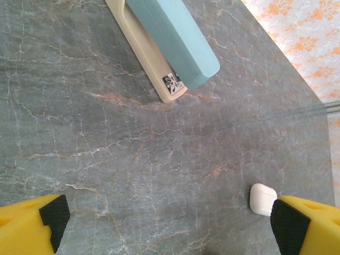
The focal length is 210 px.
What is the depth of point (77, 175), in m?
0.168
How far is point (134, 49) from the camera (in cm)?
21.6
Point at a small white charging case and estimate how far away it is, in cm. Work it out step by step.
Location: (263, 199)
Opposite edges: (256, 213), (266, 186)
Span in pixels = sqrt((266 - 256)**2 + (213 - 186)**2) = 29 px
Actual span ~ 4.5 cm
Depth = focal length * actual span / span in pixels = 210 * 4.5 / 29 = 32.6 cm
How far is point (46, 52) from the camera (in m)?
0.166
